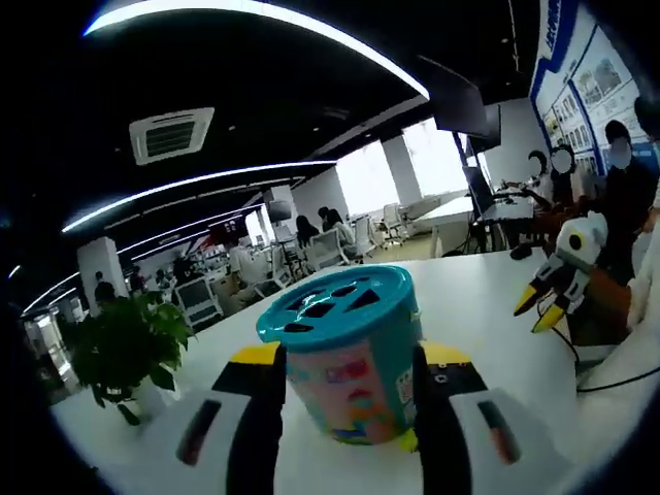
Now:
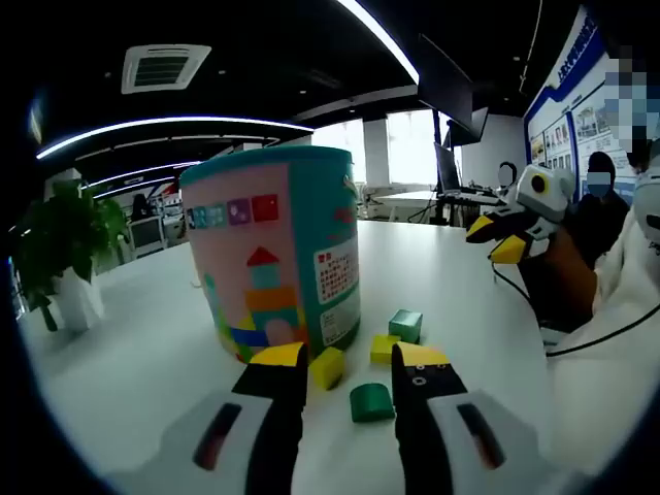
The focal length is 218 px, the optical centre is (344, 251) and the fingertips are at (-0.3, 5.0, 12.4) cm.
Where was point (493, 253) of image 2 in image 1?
[538, 324]
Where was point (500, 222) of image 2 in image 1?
[543, 285]
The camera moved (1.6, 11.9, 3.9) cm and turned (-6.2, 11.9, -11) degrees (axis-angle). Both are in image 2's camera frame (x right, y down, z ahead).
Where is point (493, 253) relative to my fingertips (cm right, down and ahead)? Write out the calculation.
In image 1: (538, 324)
Lens distortion: too large to triangulate
Estimated depth ~ 19.6 cm
Right of the camera ~ 16.2 cm
Down from the camera ~ 0.2 cm
From the fingertips = (right, down, depth) - fingertips = (16.2, 0.2, 19.6) - (-0.3, 5.0, 12.4) = (16.5, -4.8, 7.2) cm
Between the fingers? no
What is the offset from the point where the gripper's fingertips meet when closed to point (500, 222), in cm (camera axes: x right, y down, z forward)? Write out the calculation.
In image 1: (543, 285)
Lens distortion: too large to triangulate
Estimated depth ~ 22.7 cm
Right of the camera ~ 20.3 cm
Down from the camera ~ -3.7 cm
From the fingertips = (right, down, depth) - fingertips = (20.3, -3.7, 22.7) - (-0.3, 5.0, 12.4) = (20.6, -8.7, 10.3) cm
Between the fingers? no
